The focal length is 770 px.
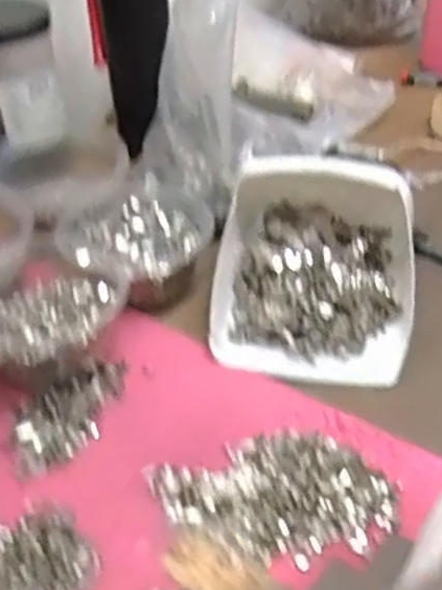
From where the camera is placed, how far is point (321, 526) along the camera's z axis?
441 mm

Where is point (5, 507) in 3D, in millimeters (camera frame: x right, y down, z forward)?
(-127, 127, 469)

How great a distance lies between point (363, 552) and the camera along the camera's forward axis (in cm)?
43.3

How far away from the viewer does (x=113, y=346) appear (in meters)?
0.569

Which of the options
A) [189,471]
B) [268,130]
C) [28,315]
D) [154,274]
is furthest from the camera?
[268,130]

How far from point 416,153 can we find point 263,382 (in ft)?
1.170

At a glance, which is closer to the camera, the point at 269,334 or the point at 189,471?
the point at 189,471

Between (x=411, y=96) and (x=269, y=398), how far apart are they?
483 millimetres

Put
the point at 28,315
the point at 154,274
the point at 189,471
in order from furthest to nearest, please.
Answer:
the point at 154,274 > the point at 28,315 > the point at 189,471

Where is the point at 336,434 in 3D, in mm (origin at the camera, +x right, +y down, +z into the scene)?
(77, 93, 502)

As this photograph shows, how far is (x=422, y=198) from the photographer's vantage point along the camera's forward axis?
709 millimetres

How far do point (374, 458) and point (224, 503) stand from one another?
0.326ft

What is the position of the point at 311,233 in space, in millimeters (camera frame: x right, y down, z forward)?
(72, -47, 596)

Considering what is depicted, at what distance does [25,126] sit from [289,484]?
0.432 meters

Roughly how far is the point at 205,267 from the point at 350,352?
0.474 ft

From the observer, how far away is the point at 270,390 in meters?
0.541

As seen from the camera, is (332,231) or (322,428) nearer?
(322,428)

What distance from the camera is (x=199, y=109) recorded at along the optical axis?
0.679 meters

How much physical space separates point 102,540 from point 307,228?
29.0cm

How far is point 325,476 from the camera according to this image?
1.510 feet

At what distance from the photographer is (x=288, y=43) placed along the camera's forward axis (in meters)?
0.902

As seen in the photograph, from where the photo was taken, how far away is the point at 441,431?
0.505 metres

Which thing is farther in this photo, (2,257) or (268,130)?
(268,130)
